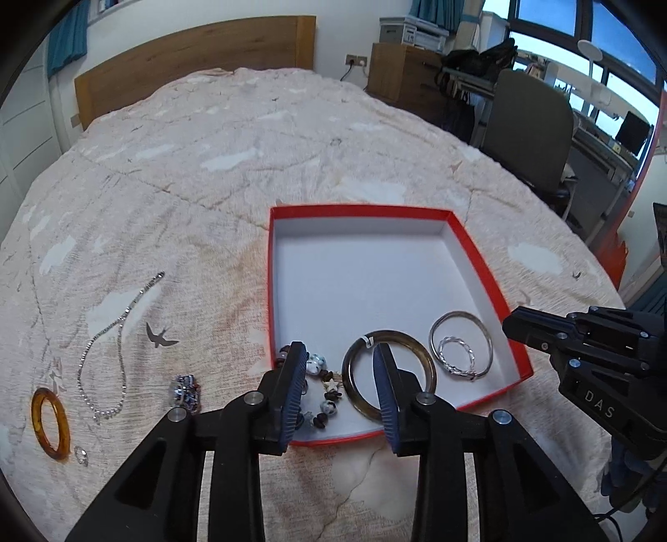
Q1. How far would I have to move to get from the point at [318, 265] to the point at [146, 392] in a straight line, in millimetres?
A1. 198 mm.

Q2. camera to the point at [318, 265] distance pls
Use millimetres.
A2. 248 mm.

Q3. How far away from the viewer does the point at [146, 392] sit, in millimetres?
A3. 150 mm.

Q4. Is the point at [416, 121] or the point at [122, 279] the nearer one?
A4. The point at [122, 279].

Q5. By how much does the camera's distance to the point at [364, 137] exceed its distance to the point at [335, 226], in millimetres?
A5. 241 mm.

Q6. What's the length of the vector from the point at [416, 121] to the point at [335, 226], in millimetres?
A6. 557 mm.

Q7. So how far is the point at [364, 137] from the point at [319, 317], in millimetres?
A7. 466 mm.

